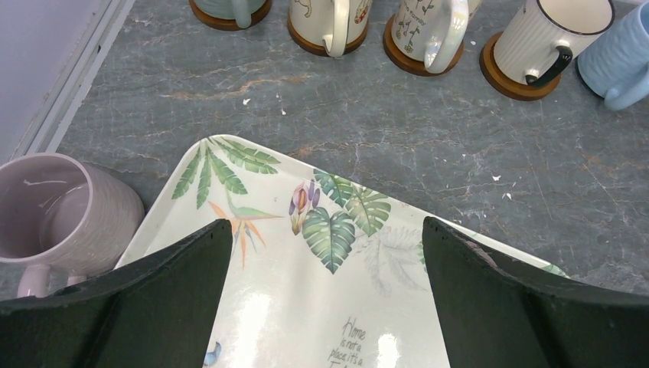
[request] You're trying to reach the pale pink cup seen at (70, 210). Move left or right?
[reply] It's left for the pale pink cup seen at (70, 210).
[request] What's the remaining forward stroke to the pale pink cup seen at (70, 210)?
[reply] 4.4 in ahead.
